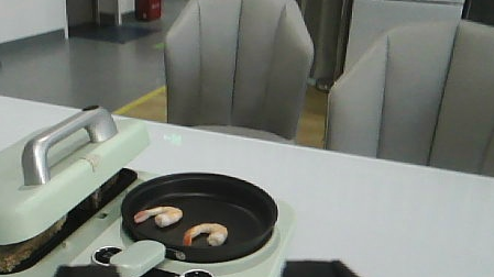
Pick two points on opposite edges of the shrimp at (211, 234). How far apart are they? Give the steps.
Real span ≈ 4.3 cm
Edges: (184, 234), (227, 234)
Apparent span = 227 - 184 = 43 px
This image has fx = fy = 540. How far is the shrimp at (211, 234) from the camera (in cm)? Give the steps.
Depth = focal length * real span / apparent span = 540 * 4.3 / 43 = 54.0 cm
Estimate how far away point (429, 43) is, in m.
1.268
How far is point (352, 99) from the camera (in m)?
1.270
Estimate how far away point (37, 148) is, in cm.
48.9
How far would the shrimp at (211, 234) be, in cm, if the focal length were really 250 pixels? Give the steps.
Depth = focal length * real span / apparent span = 250 * 4.3 / 43 = 25.0 cm
